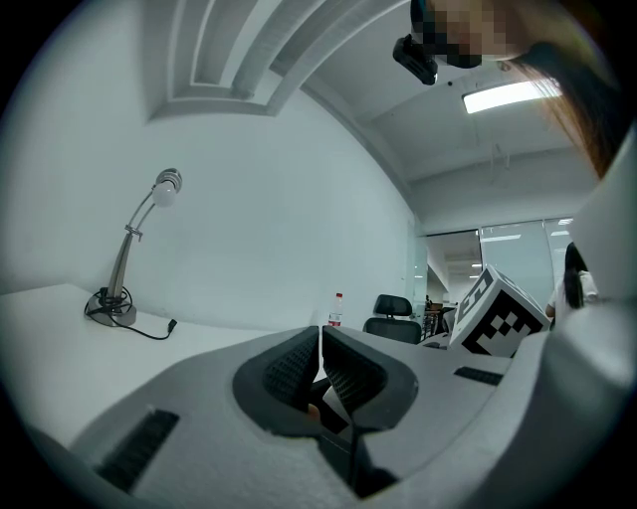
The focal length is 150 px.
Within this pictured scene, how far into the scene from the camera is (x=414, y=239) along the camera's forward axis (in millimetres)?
1989

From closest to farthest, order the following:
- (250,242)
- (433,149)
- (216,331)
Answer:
1. (216,331)
2. (250,242)
3. (433,149)

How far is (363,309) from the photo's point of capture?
42.78 inches

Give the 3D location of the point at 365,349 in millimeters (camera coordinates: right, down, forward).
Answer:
(25, 51, 70)

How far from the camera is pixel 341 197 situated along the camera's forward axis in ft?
3.254

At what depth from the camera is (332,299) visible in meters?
0.876

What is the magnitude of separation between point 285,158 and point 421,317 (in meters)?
2.449

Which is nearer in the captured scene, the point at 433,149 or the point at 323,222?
the point at 323,222

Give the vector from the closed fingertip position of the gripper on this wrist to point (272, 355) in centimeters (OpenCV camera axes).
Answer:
(-3.1, -0.2, -4.5)

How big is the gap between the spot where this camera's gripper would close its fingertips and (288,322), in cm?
65.2

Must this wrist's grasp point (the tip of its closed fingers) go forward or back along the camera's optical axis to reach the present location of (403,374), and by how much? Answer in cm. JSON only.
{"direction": "back", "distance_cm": 6.3}

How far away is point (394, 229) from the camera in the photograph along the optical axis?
5.109 ft

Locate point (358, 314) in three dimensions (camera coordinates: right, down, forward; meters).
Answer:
(0.291, 0.450, 1.044)

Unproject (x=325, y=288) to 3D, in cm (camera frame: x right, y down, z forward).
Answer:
(3.8, 20.1, 84.6)

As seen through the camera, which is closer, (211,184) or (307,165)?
(211,184)

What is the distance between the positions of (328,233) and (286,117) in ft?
2.585

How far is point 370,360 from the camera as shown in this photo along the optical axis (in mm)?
60

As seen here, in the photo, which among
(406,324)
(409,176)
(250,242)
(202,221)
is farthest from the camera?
(409,176)

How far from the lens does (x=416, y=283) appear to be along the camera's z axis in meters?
1.902

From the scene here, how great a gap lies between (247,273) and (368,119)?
233.2cm

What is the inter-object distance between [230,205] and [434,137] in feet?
9.901

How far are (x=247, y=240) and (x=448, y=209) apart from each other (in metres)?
3.174

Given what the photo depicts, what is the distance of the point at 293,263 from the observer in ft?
2.357

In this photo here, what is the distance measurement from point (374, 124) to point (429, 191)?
1.660 metres

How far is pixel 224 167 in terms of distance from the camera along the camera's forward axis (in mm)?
528

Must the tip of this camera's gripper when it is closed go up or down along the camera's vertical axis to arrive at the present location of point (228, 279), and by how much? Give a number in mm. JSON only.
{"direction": "down", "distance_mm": 48}

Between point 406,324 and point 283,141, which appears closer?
point 283,141
